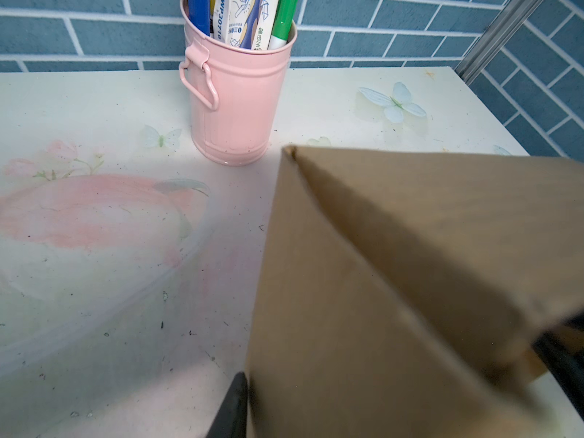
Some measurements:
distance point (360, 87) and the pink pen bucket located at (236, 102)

29.3 cm

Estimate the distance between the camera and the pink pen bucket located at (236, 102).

22.5 cm

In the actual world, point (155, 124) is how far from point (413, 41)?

47.7 cm

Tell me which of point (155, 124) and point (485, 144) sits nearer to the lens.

point (155, 124)

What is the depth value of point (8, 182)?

20.6 cm

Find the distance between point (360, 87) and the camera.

44.3 cm

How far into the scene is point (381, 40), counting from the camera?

46.7 cm

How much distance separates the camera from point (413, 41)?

49.7 cm

